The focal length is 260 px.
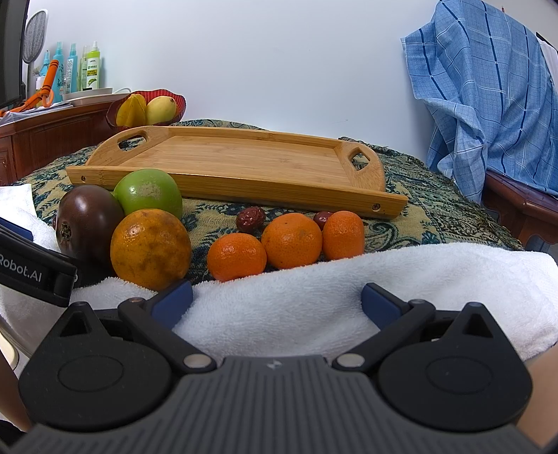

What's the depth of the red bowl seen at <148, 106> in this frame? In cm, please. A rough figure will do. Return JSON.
{"estimate_cm": 53}
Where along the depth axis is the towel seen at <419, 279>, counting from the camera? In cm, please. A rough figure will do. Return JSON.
{"estimate_cm": 16}
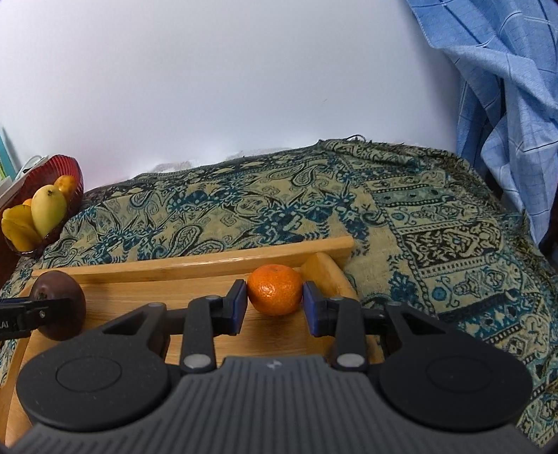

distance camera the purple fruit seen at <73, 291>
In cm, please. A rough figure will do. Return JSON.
{"estimate_cm": 17}
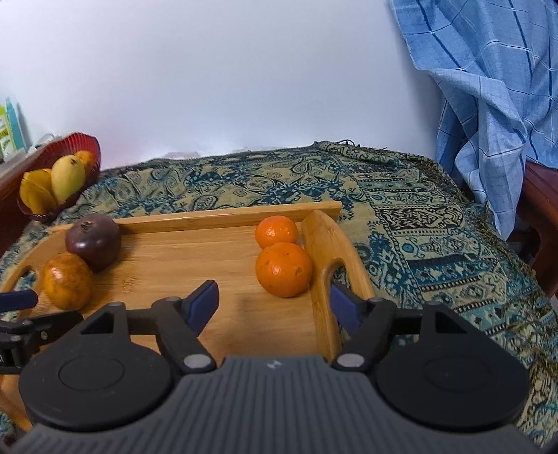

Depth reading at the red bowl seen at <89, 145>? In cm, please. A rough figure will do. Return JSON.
{"estimate_cm": 42}
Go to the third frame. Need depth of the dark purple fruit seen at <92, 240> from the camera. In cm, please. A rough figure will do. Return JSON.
{"estimate_cm": 21}
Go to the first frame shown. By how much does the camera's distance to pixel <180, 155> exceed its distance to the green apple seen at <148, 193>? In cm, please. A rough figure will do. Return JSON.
{"estimate_cm": 17}
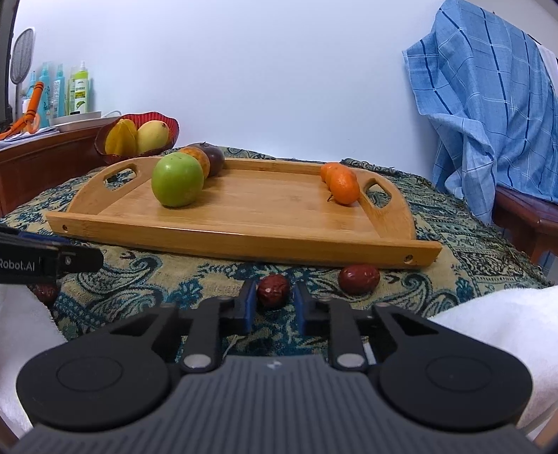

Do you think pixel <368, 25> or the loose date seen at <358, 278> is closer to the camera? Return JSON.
{"estimate": "loose date seen at <358, 278>"}
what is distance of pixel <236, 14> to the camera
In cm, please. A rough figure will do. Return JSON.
{"estimate_cm": 59}
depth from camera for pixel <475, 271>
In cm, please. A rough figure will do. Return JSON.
{"estimate_cm": 21}
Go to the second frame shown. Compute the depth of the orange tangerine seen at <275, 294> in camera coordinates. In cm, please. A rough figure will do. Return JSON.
{"estimate_cm": 14}
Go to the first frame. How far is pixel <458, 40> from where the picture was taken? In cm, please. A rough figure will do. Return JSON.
{"estimate_cm": 48}
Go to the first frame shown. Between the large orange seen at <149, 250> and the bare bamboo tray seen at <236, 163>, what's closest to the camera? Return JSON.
{"estimate": "large orange"}
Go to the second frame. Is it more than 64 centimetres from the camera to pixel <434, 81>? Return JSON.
{"estimate": false}
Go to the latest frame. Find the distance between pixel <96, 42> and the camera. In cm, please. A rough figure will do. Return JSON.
{"estimate_cm": 61}
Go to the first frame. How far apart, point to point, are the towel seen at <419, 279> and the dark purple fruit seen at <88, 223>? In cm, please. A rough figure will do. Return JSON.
{"estimate_cm": 22}
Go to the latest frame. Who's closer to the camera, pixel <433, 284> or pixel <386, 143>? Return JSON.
{"estimate": "pixel <433, 284>"}
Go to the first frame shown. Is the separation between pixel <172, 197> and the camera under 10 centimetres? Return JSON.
{"estimate": false}
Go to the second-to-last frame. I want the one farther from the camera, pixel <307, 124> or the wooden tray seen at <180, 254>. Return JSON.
{"estimate": "pixel <307, 124>"}
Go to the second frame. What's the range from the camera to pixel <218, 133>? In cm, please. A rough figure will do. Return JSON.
{"estimate_cm": 49}
